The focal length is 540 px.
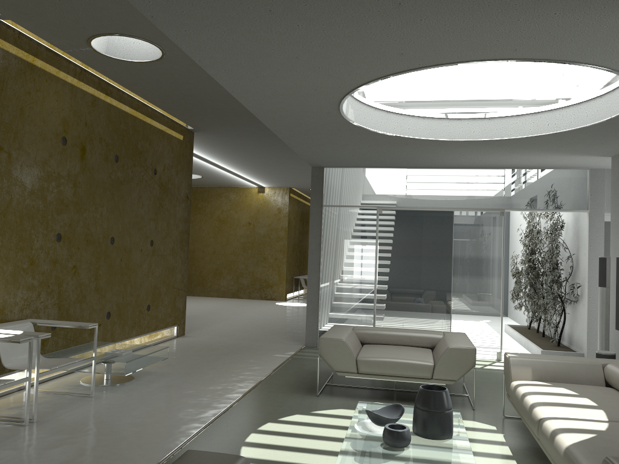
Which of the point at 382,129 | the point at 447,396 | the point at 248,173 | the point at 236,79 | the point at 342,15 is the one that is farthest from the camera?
the point at 248,173

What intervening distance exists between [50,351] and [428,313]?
16.0 ft

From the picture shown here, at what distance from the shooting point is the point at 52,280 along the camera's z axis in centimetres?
543

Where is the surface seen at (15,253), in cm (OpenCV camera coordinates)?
(-269, 20, 490)

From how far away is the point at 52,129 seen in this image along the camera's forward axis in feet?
17.6

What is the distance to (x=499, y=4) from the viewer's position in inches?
109

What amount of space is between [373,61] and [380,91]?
1.58 m

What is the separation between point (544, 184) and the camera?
7486mm

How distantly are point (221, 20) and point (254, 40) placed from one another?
318mm

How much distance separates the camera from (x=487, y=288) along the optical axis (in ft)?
24.7

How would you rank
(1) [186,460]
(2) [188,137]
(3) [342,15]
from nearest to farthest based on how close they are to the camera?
(1) [186,460], (3) [342,15], (2) [188,137]

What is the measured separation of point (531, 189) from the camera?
7.52 metres

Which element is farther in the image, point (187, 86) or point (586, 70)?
point (187, 86)

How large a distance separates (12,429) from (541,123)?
549 centimetres

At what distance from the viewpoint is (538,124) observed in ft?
18.2

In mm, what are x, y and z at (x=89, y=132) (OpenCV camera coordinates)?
(-2447, -1108, 5971)

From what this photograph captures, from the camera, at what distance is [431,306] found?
766 cm

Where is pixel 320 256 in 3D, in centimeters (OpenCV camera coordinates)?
(16, 37, 804)

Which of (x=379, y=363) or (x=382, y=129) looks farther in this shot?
(x=382, y=129)

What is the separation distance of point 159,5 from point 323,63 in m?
1.21

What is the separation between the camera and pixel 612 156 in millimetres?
6547

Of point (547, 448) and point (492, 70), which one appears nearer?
point (547, 448)

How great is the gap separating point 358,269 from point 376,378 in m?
2.96
